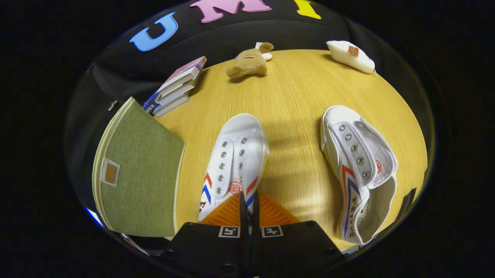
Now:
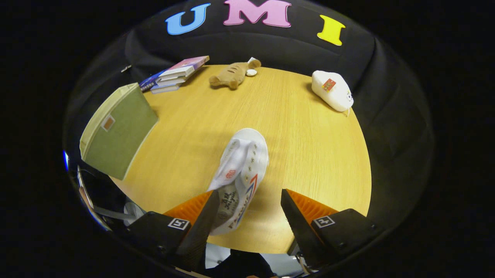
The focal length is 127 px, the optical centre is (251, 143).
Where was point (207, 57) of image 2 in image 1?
[204, 57]
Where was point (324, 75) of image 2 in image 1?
[340, 44]
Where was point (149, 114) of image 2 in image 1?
[168, 137]
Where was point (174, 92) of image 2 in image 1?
[186, 104]
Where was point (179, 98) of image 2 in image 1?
[198, 108]
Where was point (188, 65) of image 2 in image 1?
[187, 69]
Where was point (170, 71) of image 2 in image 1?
[169, 82]
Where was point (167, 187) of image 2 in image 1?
hidden
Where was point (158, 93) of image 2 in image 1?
[165, 113]
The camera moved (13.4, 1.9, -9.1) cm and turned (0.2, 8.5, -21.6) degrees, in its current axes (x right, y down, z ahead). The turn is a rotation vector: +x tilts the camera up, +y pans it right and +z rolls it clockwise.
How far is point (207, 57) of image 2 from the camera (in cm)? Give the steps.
In image 1: (204, 57)
Lens distortion: too large to triangulate
Depth ≈ 48.9 cm
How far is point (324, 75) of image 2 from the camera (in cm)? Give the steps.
In image 1: (340, 44)
Lens distortion: too large to triangulate
Depth ≈ 33.2 cm
